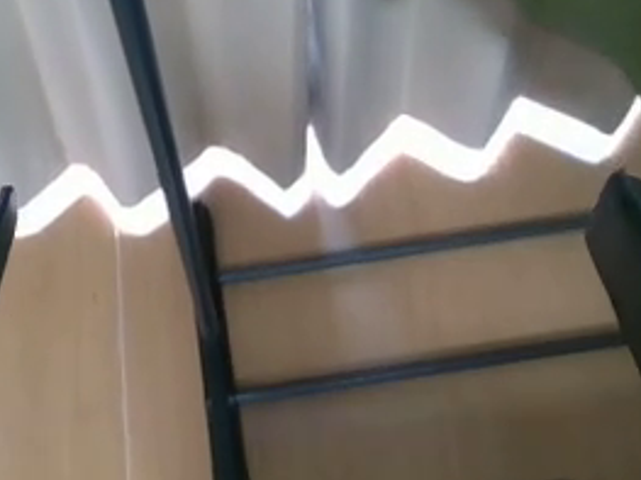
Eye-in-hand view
the point at 240,35 depth estimate: 34.4 in
measured distance the point at 393,76 to the point at 301,130: 5.2 in
the point at 301,130 z-depth: 40.0 in
more remote of the point at 420,3 and the point at 559,164: the point at 559,164
the point at 393,76 distance to camera: 39.2 in
estimated depth of the point at 393,64: 38.3 in
the point at 393,64–the point at 420,3 distance: 4.0 in
